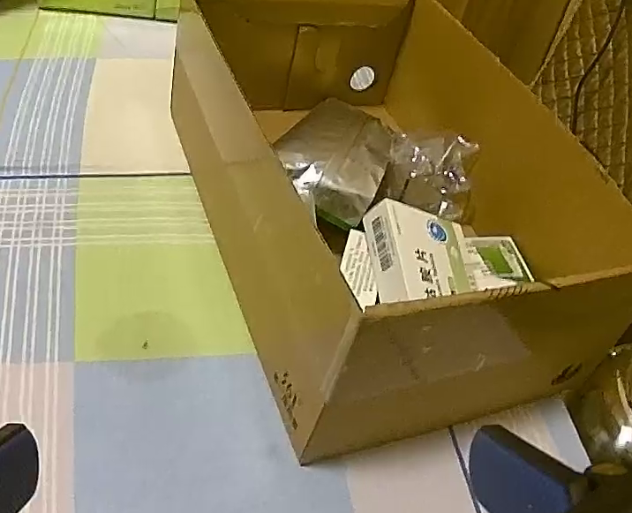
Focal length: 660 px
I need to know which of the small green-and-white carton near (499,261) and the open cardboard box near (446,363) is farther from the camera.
Probably the small green-and-white carton.
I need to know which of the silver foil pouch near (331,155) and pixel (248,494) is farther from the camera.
Probably the silver foil pouch near (331,155).
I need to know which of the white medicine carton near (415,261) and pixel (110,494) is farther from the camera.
Probably the white medicine carton near (415,261).
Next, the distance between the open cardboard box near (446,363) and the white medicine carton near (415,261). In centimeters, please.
Close to 9.3 centimeters.
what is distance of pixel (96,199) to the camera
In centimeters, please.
Its depth is about 46.2 centimeters.
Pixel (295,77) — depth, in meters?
Its depth is about 0.562 meters.
